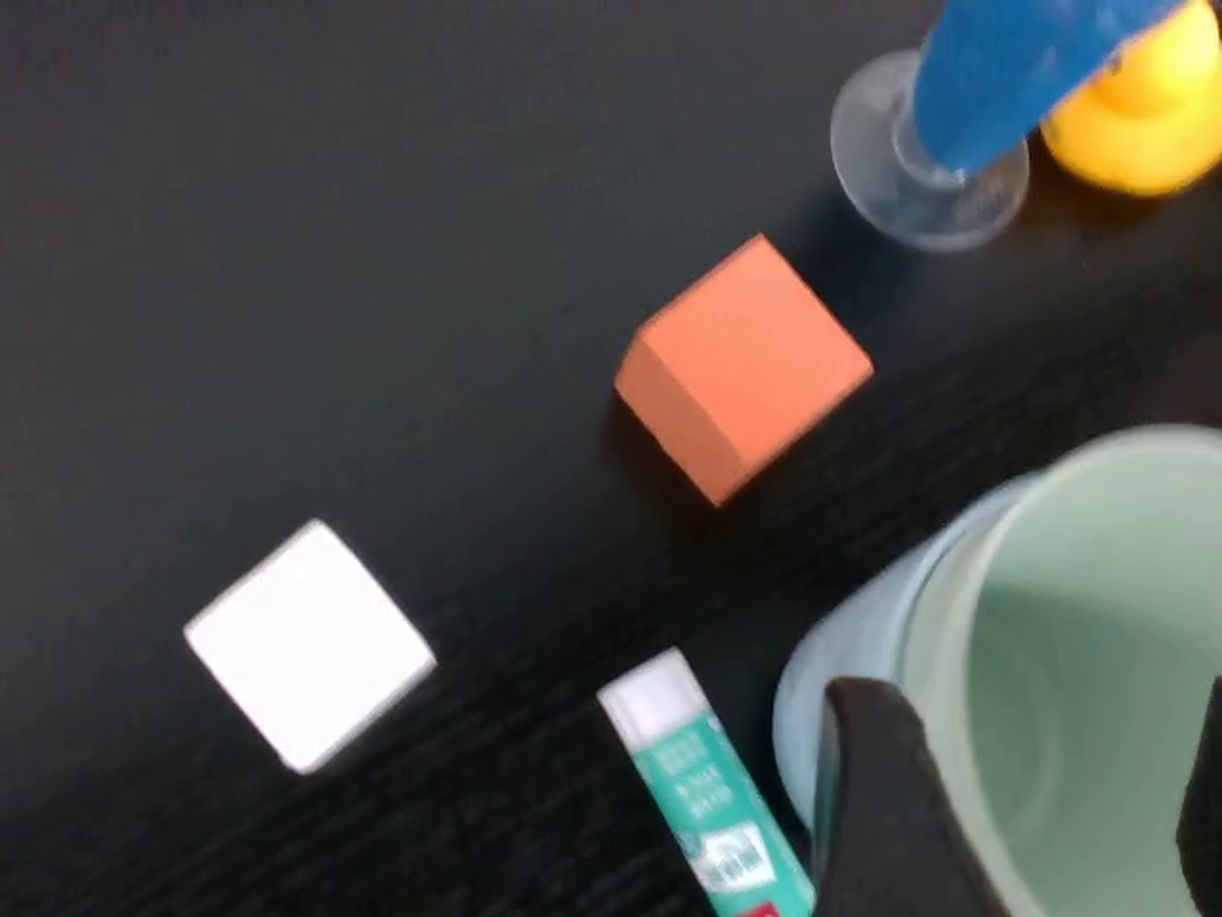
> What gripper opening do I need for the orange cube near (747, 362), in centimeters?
about 5.3 centimeters
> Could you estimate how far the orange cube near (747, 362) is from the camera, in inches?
about 10.3 inches
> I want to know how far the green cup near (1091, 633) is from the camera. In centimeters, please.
about 23.2 centimeters
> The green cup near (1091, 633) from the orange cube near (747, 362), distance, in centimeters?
about 9.1 centimeters
